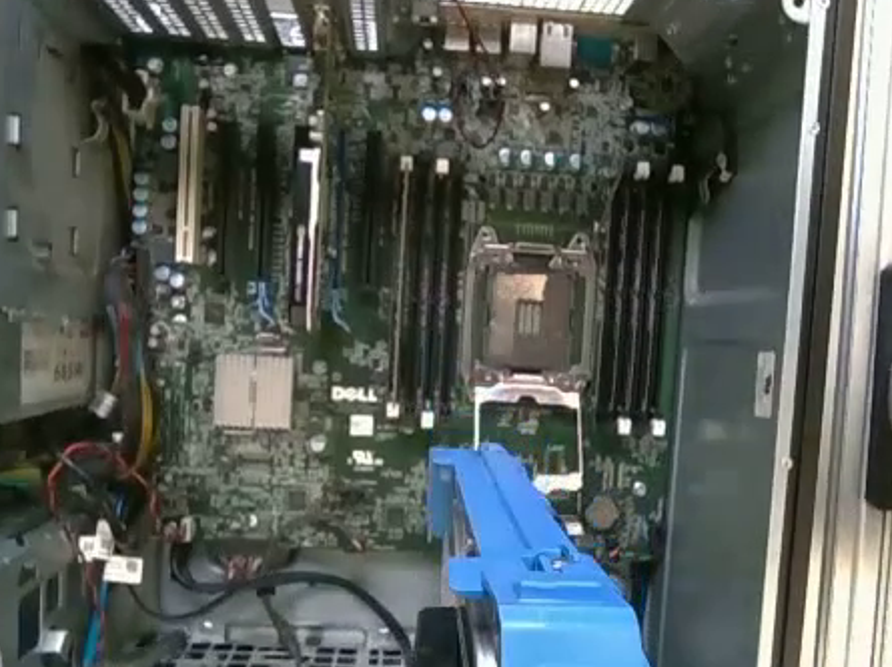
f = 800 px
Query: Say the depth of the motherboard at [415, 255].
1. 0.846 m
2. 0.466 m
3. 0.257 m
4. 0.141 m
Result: 2.
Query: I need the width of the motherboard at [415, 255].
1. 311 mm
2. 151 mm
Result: 1.
